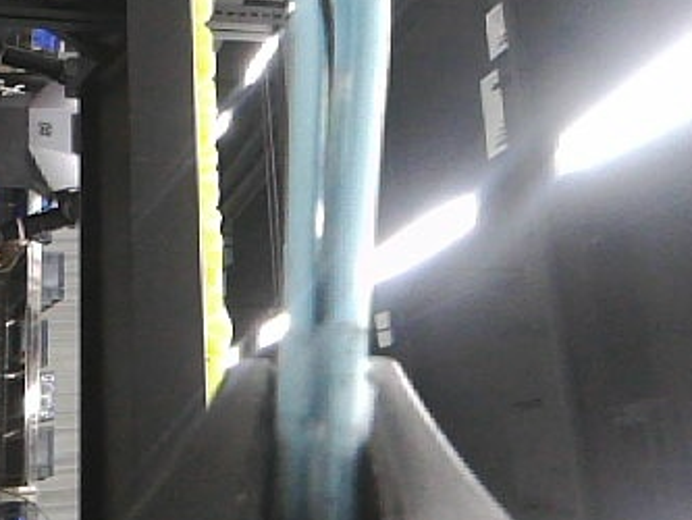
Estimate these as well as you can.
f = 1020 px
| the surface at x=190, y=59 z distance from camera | 1550 millimetres |
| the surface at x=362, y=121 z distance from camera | 105 millimetres |
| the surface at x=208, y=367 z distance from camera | 1459 millimetres |
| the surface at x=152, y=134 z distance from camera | 1531 millimetres |
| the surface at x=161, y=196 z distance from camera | 1515 millimetres |
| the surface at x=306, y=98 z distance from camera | 105 millimetres |
